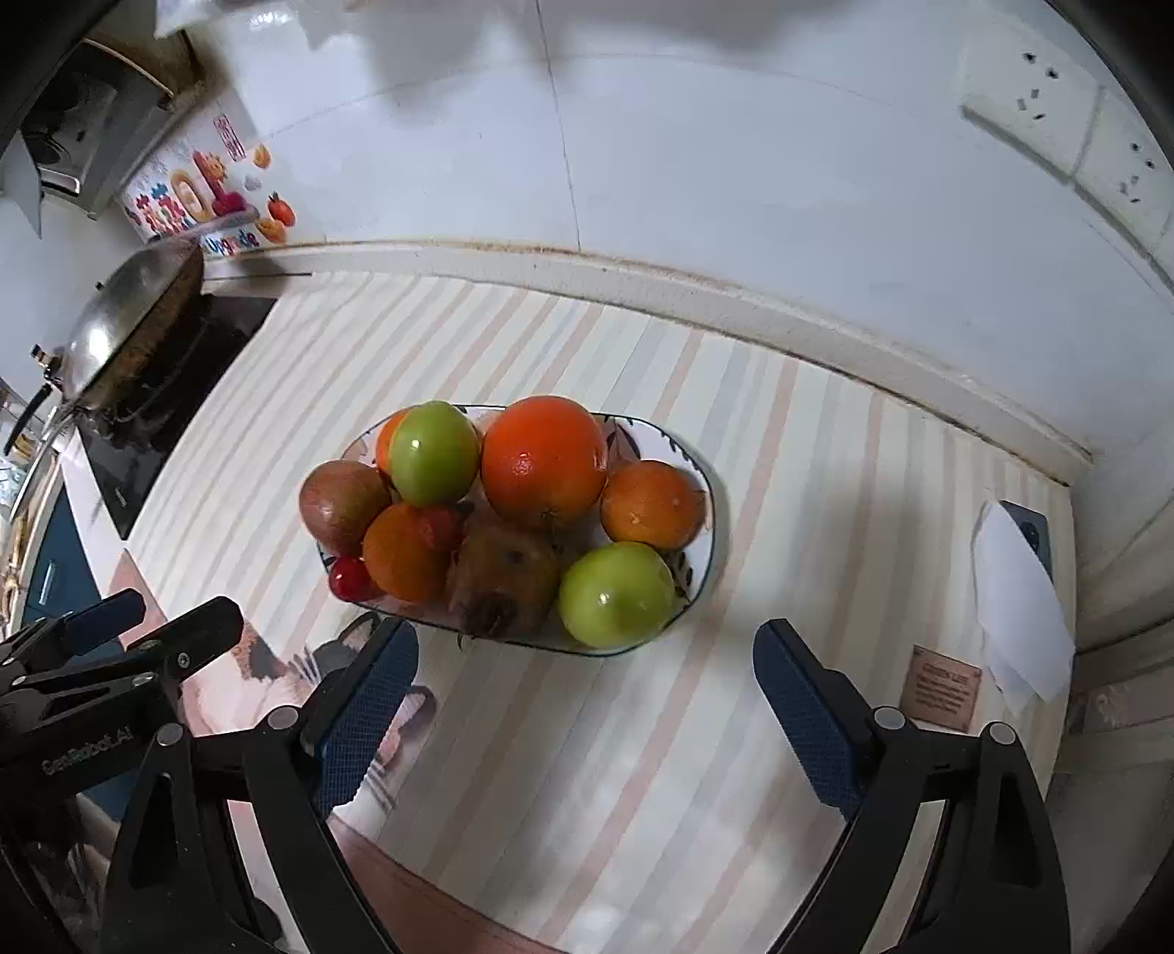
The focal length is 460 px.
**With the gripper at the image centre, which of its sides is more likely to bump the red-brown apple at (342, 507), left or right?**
left

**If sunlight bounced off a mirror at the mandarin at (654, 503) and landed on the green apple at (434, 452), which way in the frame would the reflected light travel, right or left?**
left

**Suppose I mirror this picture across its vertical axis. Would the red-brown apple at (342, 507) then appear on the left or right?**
right

